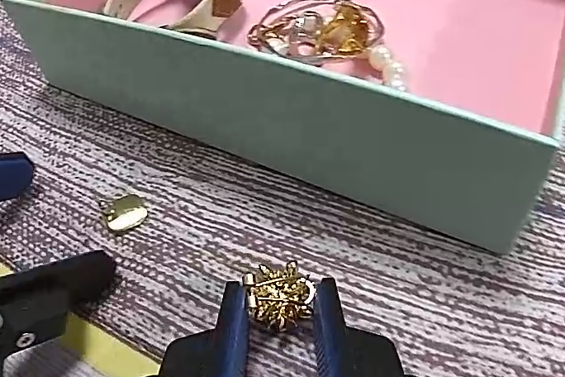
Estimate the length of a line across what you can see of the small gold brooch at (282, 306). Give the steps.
Physical span: about 1.7 cm
Edge pixels: (275, 269), (288, 331)
Span in pixels = sqrt((288 - 275)^2 + (331 - 269)^2) = 63 px
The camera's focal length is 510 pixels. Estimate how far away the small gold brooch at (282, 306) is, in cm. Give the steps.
Distance from the camera = focal length * physical span / span in pixels = 510 * 1.7 / 63 = 13.8 cm
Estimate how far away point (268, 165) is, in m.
0.158
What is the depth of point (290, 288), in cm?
12.7
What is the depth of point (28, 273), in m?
0.115
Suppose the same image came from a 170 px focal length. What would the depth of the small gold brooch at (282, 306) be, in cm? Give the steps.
Distance from the camera = focal length * physical span / span in pixels = 170 * 1.7 / 63 = 4.6 cm
